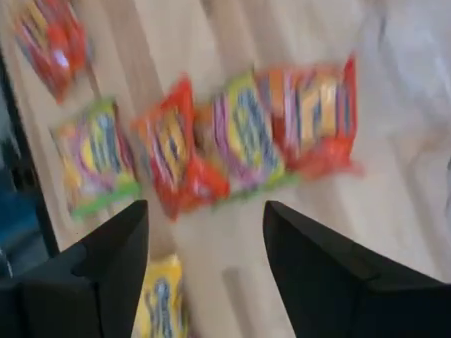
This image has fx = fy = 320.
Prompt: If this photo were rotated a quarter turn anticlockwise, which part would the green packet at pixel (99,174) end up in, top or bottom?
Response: Bottom

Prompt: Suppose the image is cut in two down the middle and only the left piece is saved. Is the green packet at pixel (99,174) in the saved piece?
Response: Yes

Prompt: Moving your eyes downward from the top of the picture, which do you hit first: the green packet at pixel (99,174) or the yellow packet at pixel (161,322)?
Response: The green packet

